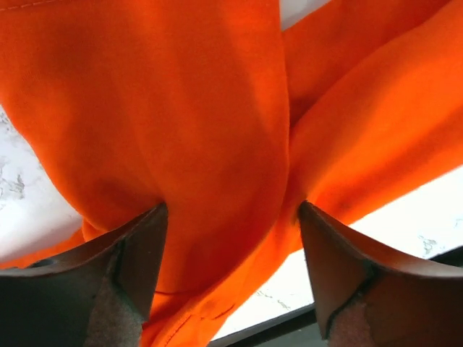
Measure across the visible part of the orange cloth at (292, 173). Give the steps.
Real span: about 19.3 cm
Opposite edges: (48, 173), (441, 173)
Span in pixels = 441 - 48 = 393 px
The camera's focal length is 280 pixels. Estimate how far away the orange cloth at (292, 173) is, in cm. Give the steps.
Distance from the camera = focal length * real span / span in pixels = 280 * 19.3 / 393 = 13.8 cm
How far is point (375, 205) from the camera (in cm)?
15.8
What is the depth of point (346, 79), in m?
0.125
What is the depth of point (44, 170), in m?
0.138
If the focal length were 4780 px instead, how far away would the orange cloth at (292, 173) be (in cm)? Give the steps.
Distance from the camera = focal length * real span / span in pixels = 4780 * 19.3 / 393 = 234.7 cm
